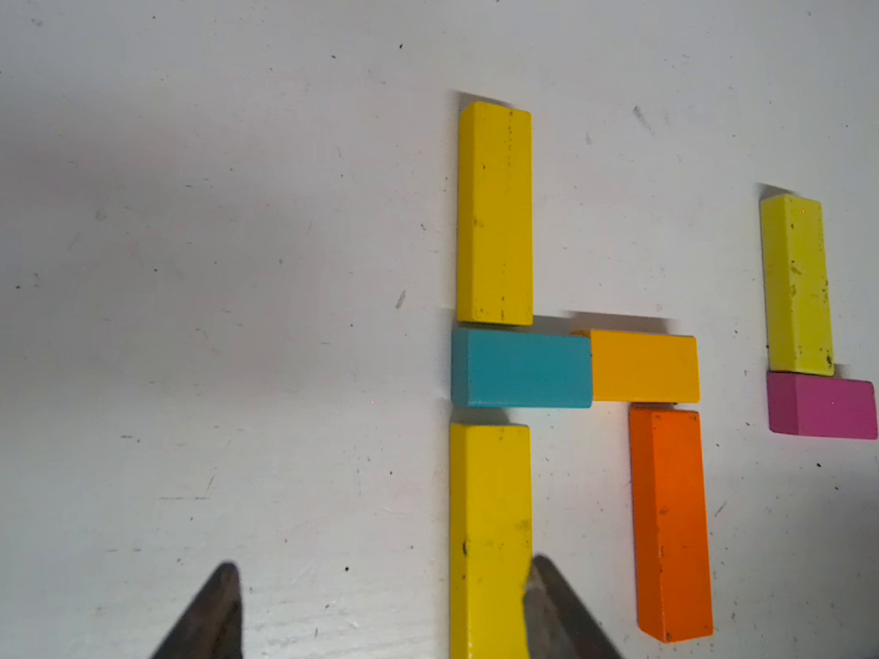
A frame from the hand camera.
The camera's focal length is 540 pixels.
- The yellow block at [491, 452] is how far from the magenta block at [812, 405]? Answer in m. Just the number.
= 0.18
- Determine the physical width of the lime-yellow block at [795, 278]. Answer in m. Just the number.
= 0.03
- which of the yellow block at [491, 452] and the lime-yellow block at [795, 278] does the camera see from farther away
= lime-yellow block
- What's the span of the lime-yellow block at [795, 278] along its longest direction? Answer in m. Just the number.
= 0.09
